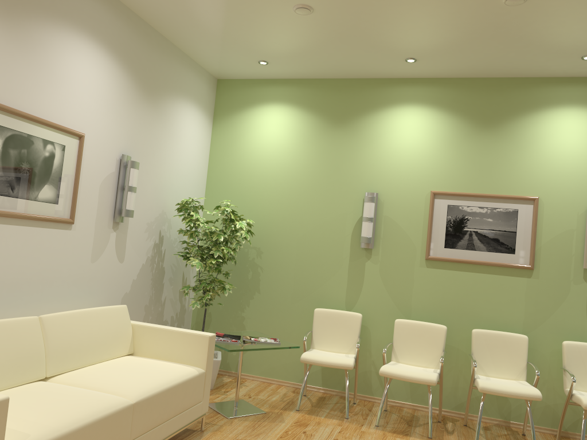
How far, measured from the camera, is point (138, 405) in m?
3.00

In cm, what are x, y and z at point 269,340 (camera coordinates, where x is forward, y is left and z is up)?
(451, 22, -107)

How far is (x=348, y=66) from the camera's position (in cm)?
516

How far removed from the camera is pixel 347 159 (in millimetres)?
5428

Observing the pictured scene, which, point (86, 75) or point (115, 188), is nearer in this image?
point (86, 75)

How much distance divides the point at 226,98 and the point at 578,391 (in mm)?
4603

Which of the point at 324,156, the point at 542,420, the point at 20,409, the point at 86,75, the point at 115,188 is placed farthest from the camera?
the point at 324,156

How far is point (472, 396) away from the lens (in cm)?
488

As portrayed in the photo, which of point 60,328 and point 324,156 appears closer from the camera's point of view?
point 60,328

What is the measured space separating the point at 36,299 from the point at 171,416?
126cm

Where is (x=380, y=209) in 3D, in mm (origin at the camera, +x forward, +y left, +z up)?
(5280, -908, 110)

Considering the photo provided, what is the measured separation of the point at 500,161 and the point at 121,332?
380 centimetres

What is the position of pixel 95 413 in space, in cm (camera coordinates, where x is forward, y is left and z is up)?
(267, 104, -102)

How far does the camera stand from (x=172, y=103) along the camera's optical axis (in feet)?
16.6

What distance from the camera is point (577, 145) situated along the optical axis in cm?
480

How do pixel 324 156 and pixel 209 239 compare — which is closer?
pixel 209 239

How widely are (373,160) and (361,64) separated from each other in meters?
0.98

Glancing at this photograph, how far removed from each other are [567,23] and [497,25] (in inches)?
19.6

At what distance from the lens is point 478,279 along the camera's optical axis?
16.2 ft

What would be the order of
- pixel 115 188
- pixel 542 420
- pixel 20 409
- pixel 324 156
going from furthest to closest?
pixel 324 156 → pixel 542 420 → pixel 115 188 → pixel 20 409

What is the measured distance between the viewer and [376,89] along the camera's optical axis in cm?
540

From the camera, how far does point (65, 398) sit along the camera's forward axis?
9.14ft

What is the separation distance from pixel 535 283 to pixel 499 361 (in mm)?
816
